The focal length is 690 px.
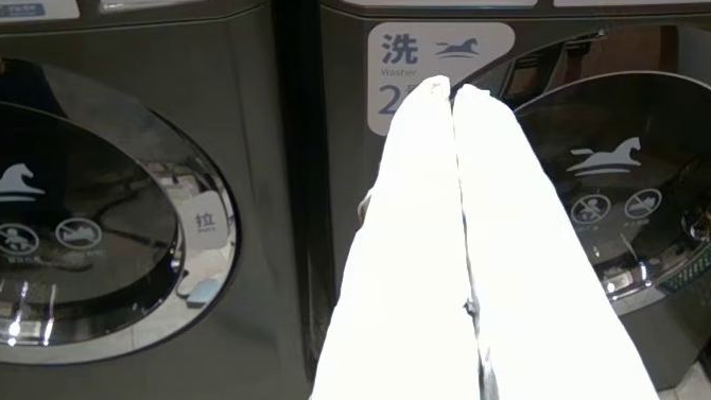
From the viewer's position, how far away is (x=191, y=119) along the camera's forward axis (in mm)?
785

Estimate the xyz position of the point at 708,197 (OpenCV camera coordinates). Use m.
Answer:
(0.494, -0.003, 0.944)

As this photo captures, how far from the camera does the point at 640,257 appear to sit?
3.370 ft

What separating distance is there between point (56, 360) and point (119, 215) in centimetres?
32.2

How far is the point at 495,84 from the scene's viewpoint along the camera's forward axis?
74.0 centimetres

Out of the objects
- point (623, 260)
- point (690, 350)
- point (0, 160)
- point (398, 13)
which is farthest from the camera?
point (690, 350)

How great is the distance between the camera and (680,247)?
3.331ft

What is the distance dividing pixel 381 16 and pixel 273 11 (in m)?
0.123

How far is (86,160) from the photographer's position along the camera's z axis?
2.691ft

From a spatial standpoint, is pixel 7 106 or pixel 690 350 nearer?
pixel 7 106

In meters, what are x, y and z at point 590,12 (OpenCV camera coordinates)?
(0.241, -0.192, 0.686)

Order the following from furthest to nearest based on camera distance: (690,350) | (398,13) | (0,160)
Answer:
(690,350)
(0,160)
(398,13)

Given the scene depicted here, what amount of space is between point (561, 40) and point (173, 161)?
1.522 feet

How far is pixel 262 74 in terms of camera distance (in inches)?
30.14

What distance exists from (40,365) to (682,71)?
1.004 m

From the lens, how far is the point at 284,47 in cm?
77.4

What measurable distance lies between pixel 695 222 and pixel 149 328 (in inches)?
31.95

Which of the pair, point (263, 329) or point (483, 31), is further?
point (263, 329)

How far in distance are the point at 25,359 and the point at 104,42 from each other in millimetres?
592

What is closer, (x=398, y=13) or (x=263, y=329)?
(x=398, y=13)

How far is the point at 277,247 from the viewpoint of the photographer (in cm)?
98.6

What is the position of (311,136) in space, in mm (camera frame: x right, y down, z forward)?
(-55, -83, 889)

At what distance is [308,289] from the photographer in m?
1.100
